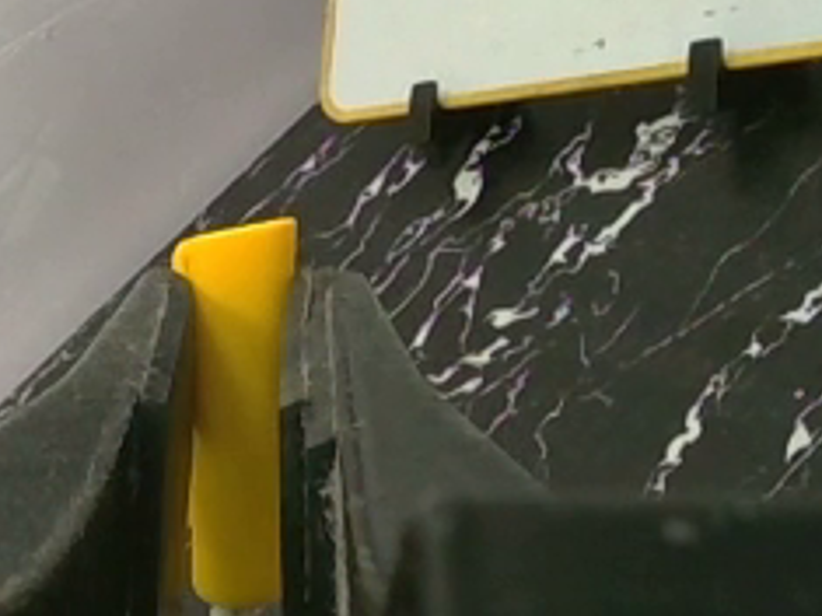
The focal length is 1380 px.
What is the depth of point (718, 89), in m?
0.54
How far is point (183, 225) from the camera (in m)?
0.80
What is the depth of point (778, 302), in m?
0.47
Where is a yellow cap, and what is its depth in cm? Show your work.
Pixel: (239, 267)
Endpoints: (234, 229), (234, 607)
Apparent span = 607 - 229 = 378 px
True span ≈ 4.2 cm
Distance from the camera = focal length * true span / apparent span = 1380 * 4.2 / 378 = 15.3 cm
